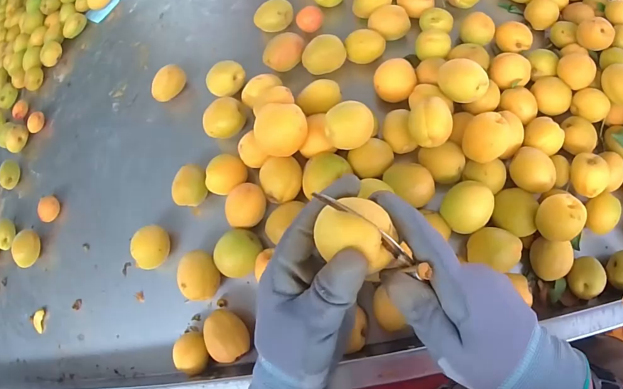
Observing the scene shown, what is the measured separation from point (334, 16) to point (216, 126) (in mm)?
219

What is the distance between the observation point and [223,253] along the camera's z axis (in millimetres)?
360

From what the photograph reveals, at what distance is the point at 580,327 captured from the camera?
271mm

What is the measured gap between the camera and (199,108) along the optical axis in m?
0.452

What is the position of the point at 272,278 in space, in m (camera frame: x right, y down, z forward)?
(-0.026, 0.052, 0.243)

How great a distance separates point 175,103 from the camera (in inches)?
18.05

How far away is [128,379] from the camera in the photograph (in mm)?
386

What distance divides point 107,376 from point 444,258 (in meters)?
0.421

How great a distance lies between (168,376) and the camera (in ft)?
1.224

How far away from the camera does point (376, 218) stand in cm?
21.7

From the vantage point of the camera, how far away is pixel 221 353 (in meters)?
0.337

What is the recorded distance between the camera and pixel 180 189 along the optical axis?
390mm

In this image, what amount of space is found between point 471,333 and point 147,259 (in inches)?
12.88

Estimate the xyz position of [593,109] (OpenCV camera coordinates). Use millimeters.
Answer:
(295, -110, 335)

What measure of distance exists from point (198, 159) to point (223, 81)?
0.297ft

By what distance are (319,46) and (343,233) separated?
10.23 inches

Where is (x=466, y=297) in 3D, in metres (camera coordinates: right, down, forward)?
(0.085, 0.056, 0.196)
